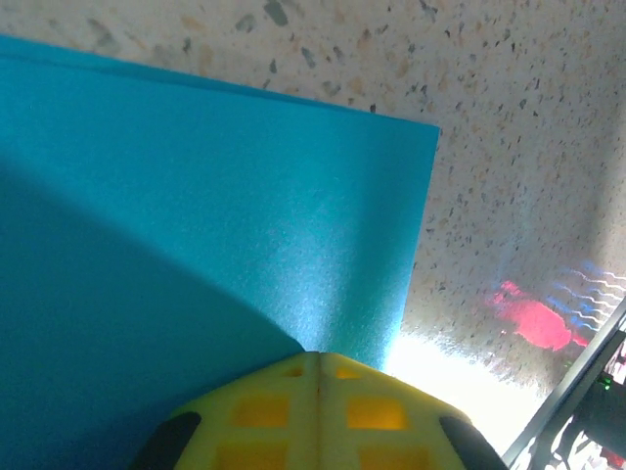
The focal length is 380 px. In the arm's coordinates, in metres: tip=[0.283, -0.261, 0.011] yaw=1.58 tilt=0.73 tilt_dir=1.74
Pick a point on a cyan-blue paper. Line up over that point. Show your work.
Cyan-blue paper: at (201, 229)
Spot straight below the gripper: (315, 372)
Offset right in the picture ≈ -0.025 m
Offset up in the picture ≈ 0.043 m
Picture right, in the arm's axes = (cos(yaw), sin(yaw)) = (cos(1.58), sin(1.58)) = (-0.009, 1.000)
Picture up, in the arm's axes = (-sin(yaw), cos(yaw)) = (-1.000, -0.009)
Move = offset right * picture right + offset up * picture up = -0.025 * (-0.009, 1.000) + 0.043 * (-1.000, -0.009) = (-0.043, -0.025) m
Goal = tip + move = (0.283, -0.261) + (-0.043, -0.025) = (0.240, -0.286) m
Distance to move = sqrt((-0.043)^2 + (-0.025)^2) = 0.050 m
Already lined up (within 0.02 m)? 0.050 >= 0.02, so no
